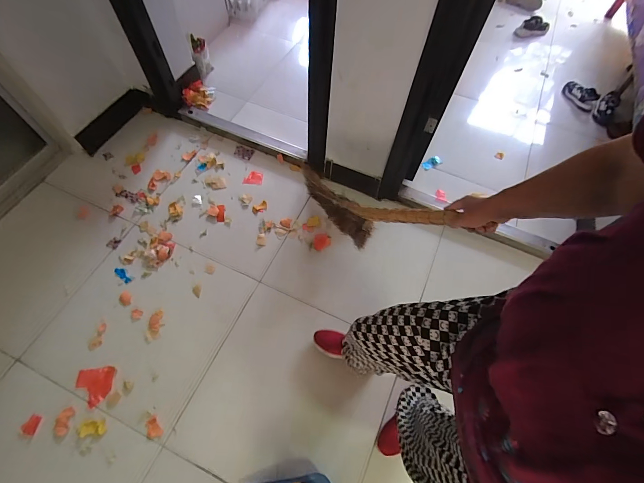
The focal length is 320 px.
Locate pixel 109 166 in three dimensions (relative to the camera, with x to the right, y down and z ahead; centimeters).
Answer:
(-103.6, -36.7, 156.1)

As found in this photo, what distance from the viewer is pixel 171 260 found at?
1325 millimetres

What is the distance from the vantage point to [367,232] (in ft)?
3.640

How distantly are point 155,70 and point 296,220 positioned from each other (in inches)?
38.54

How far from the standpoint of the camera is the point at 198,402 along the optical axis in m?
1.084

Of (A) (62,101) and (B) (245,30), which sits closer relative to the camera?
(A) (62,101)

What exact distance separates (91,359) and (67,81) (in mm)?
1153

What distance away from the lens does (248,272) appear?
52.14 inches

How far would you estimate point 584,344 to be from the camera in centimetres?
19.8

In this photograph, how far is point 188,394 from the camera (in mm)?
1100

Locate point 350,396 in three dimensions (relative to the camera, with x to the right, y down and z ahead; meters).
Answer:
(0.101, 0.544, 1.122)

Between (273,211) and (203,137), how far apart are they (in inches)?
24.28

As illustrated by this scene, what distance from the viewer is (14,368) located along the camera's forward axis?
114.6 cm

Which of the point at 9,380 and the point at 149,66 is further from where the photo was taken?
the point at 149,66

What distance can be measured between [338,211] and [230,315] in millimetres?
585

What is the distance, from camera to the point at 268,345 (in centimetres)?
119.7

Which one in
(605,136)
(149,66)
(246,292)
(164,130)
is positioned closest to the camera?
(246,292)

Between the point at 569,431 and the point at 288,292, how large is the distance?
113.8cm

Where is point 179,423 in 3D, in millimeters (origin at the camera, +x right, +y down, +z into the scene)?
(-470, 598, 1052)

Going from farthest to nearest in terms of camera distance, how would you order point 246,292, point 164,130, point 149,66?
point 164,130 → point 149,66 → point 246,292

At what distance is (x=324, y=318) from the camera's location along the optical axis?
1242mm

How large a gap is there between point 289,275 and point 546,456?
45.52 inches

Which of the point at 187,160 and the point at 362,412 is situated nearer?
the point at 362,412
